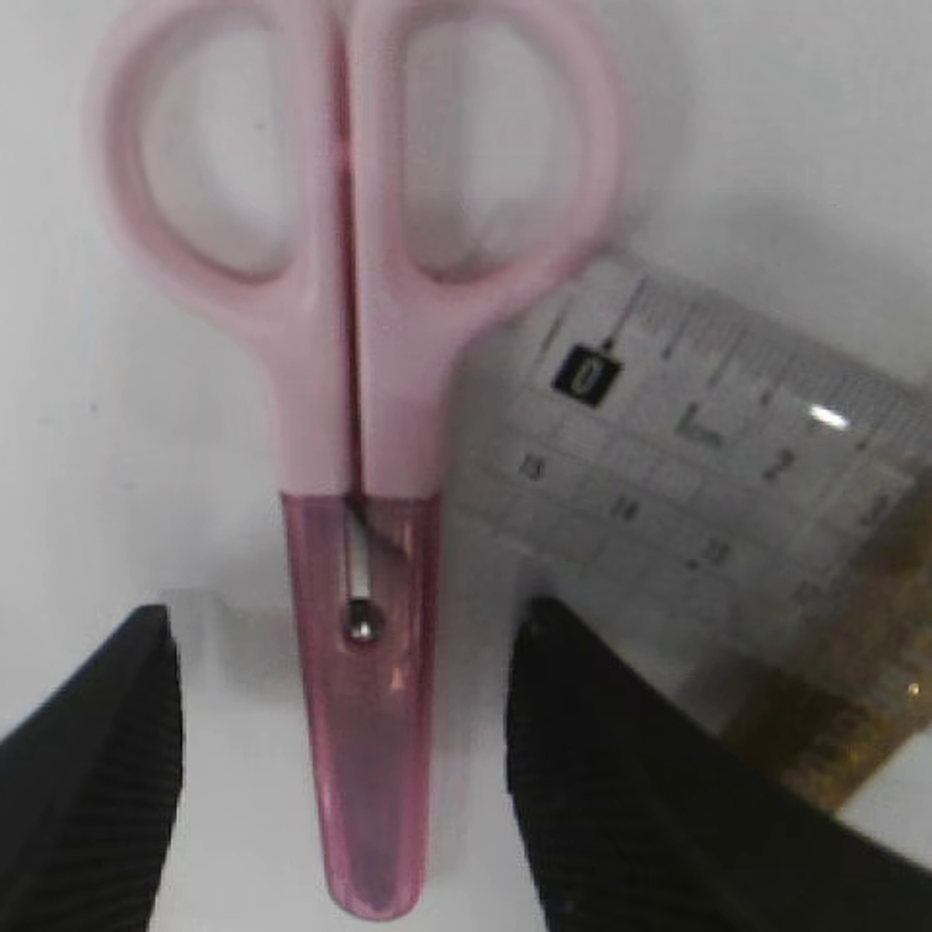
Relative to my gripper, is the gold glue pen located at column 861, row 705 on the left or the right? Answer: right
